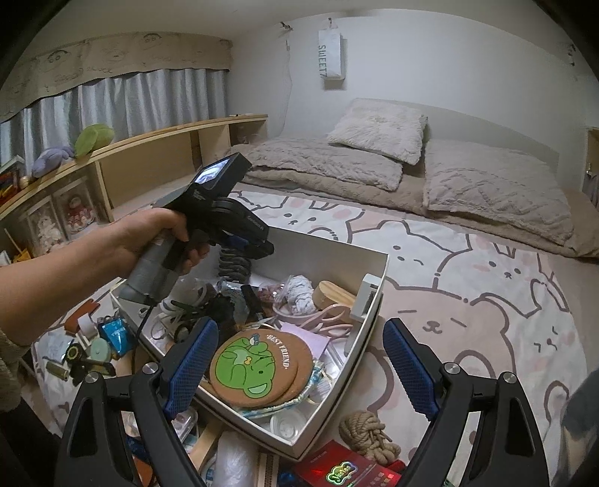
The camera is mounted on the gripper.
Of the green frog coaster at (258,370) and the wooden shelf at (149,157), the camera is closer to the green frog coaster.
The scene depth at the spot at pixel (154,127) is 894 mm.
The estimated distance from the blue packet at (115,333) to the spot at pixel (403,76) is 1374 mm.
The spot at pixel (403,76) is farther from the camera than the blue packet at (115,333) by 506 mm.
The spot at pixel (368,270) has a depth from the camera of 324 mm.
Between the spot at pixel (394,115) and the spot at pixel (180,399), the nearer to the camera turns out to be the spot at pixel (180,399).
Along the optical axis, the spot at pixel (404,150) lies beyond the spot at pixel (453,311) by 425 mm.
